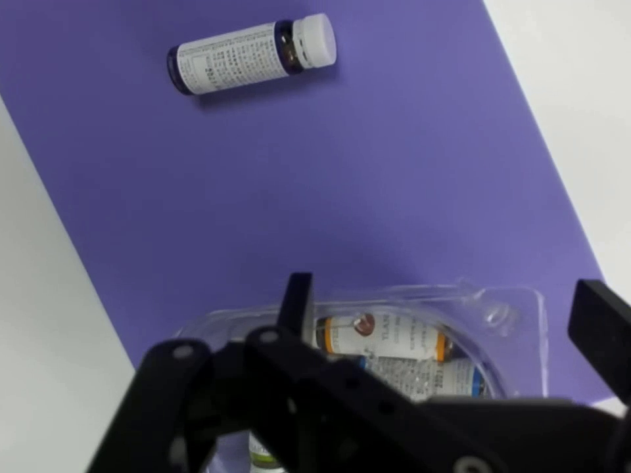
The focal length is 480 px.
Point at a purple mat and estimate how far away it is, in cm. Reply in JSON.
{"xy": [259, 184], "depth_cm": 25.6}
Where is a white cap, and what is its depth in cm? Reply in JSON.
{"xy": [317, 41], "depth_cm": 21.4}
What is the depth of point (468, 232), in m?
0.234
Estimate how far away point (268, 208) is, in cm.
25.7
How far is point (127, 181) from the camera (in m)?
0.276
